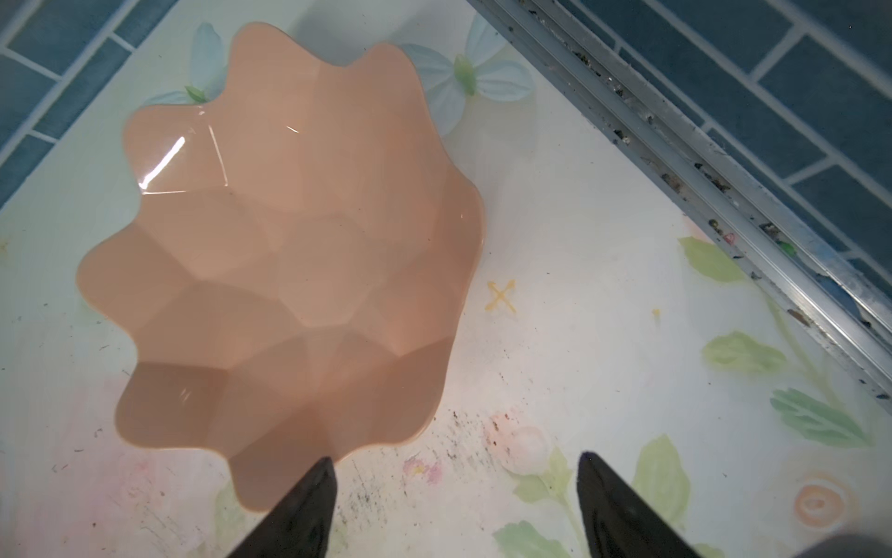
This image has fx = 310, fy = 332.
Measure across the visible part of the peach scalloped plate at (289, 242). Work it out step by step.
Actual size ≈ 23.6 cm
Edges: (224, 457), (334, 65)
Size in pixels = √((334 − 224)² + (457 − 65)²) = 407 px
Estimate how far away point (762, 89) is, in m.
0.19
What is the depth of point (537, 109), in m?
0.22
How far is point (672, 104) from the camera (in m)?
0.25
